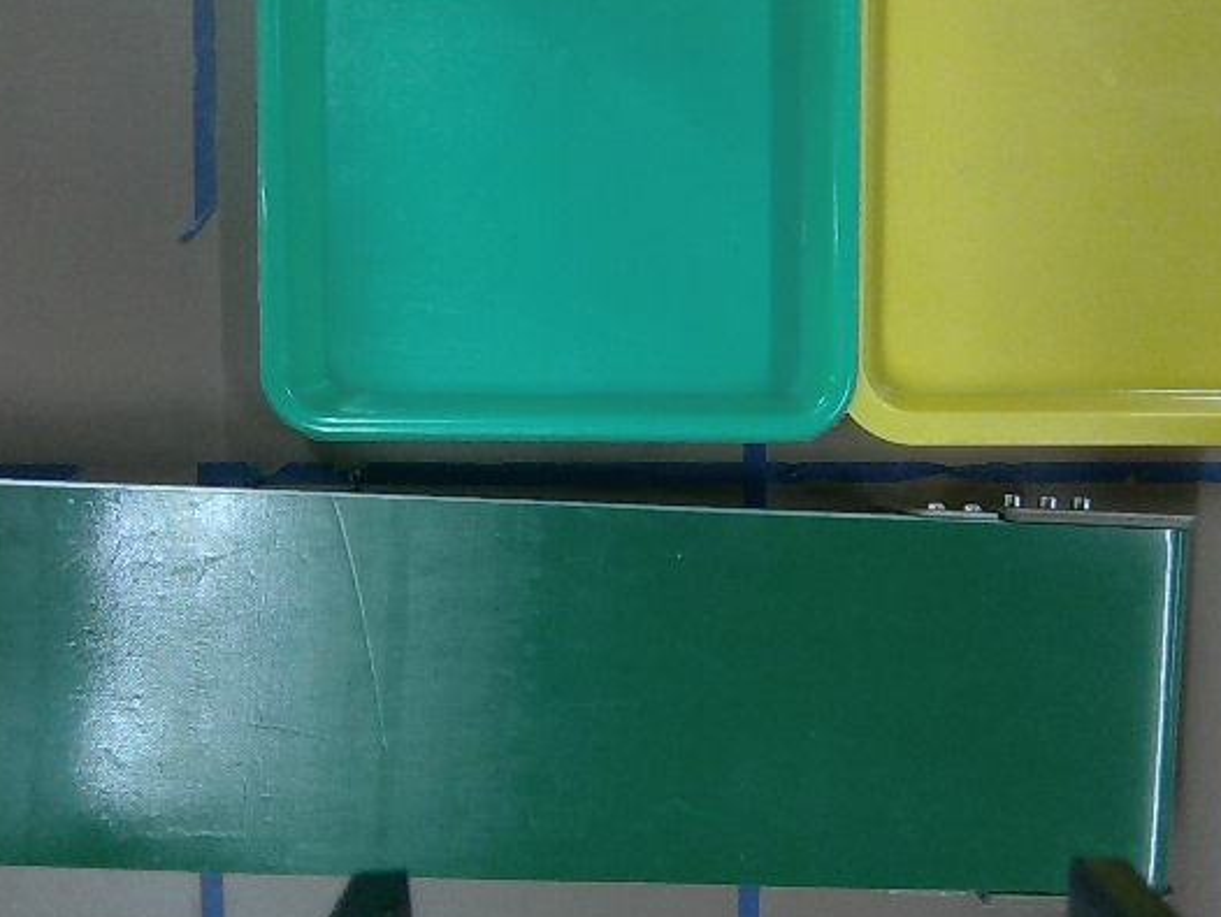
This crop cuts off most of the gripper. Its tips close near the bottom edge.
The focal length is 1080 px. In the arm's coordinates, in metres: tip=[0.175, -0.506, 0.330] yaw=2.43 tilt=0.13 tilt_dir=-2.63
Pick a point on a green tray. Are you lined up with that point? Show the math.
Green tray: at (562, 163)
Spot straight below the gripper: (657, 657)
Offset right in the picture ≈ -0.033 m
Offset up in the picture ≈ 0.210 m
Picture right, in the arm's axes = (cos(yaw), sin(yaw)) = (cos(2.43), sin(2.43)) = (-0.757, 0.653)
Picture up, in the arm's axes = (-sin(yaw), cos(yaw)) = (-0.653, -0.757)
Move = offset right × picture right + offset up × picture up = -0.033 × (-0.757, 0.653) + 0.210 × (-0.653, -0.757) = (-0.112, -0.181) m
Target = tip + move = (0.175, -0.506) + (-0.112, -0.181) = (0.063, -0.687) m
Distance to move = √((-0.112)² + (-0.181)²) = 0.213 m
Lined up (within 0.02 m)? 0.213 ≥ 0.02, so no
